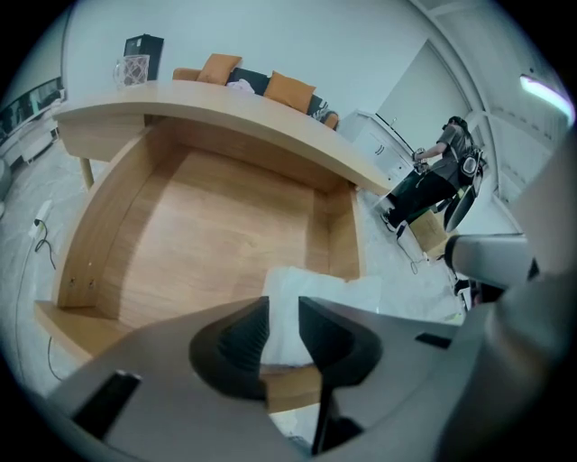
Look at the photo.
**Can you see whether the point at (227, 244) or the point at (365, 124) is farther from the camera?**
the point at (365, 124)

**Locate the drawer floor and estimate the distance from the camera (centimetres).**
(208, 235), 16 centimeters

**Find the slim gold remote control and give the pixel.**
This photo doesn't show any slim gold remote control.

